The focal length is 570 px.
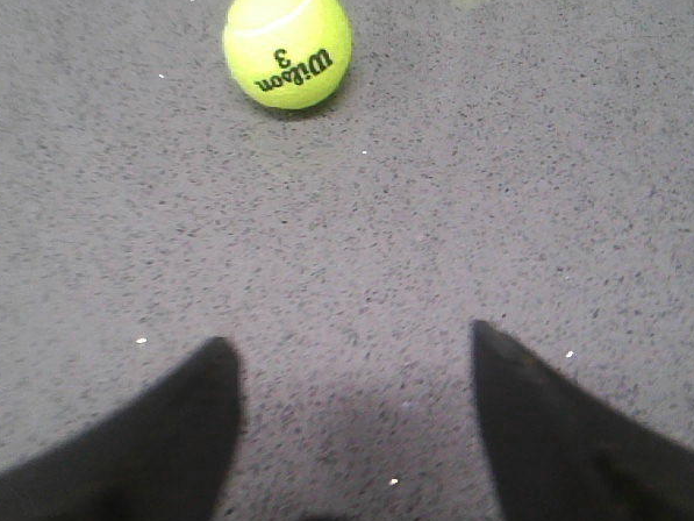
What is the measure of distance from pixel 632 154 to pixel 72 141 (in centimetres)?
30.9

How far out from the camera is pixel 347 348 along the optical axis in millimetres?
257

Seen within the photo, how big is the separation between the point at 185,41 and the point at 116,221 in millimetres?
138

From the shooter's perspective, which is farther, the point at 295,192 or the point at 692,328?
the point at 295,192

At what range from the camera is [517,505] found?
0.312 feet

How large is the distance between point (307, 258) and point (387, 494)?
112mm

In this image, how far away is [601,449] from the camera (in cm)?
7.4

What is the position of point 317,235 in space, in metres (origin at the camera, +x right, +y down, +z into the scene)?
(-0.015, -0.013, 0.287)

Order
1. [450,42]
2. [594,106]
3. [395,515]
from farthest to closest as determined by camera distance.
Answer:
[450,42] → [594,106] → [395,515]

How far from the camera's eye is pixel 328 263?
27.9 centimetres

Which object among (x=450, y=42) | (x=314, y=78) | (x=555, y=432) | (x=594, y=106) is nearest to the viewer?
(x=555, y=432)

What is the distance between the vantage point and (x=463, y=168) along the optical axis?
0.30 meters

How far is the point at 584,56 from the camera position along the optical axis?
13.53 inches

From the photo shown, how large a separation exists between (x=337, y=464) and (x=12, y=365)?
5.95 inches

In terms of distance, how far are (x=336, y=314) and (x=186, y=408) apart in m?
0.18

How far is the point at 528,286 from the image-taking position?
26.9 centimetres

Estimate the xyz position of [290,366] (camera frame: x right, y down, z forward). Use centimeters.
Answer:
(-2.5, 4.7, 25.4)

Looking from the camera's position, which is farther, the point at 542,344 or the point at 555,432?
the point at 542,344

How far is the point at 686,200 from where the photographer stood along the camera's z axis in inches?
11.39

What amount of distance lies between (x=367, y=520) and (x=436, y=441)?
0.133 feet

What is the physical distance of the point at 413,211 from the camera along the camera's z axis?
11.51 inches

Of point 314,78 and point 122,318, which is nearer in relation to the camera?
point 122,318

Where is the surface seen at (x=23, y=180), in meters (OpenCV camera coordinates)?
(-0.173, -0.043, 0.310)
